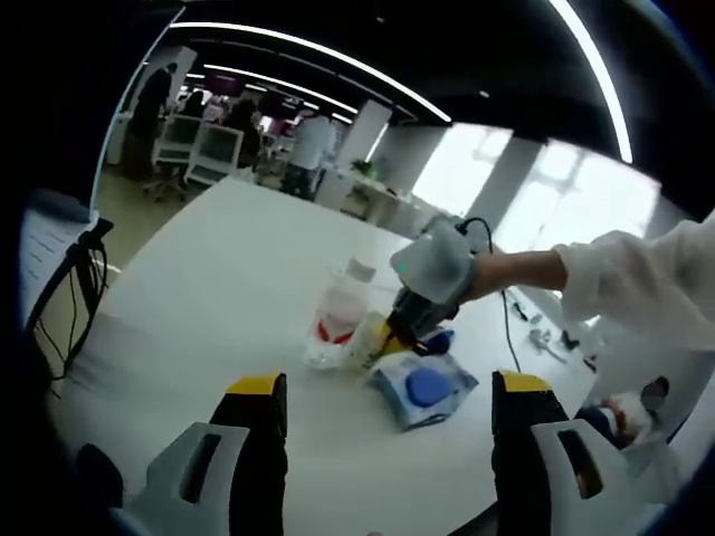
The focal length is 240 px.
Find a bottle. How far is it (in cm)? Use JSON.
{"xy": [341, 312], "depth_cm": 27.3}
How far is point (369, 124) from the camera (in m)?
4.746
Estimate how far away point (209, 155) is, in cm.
139.9
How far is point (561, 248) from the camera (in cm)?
22.3
